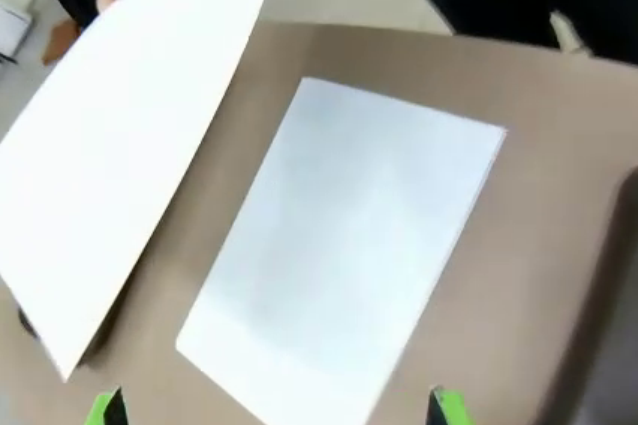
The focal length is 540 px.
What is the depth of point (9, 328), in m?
0.75
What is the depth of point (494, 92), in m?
0.40
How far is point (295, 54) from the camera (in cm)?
53.6
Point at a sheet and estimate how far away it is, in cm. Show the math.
Pixel: (351, 220)
Edges: (256, 416), (407, 103)
Span in pixels = √((407 − 256)² + (416 − 103)²) = 348 px
Real span ≈ 29.6 cm
Distance from the camera = focal length × real span ÷ span in pixels = 540 × 29.6 ÷ 348 = 45.9 cm
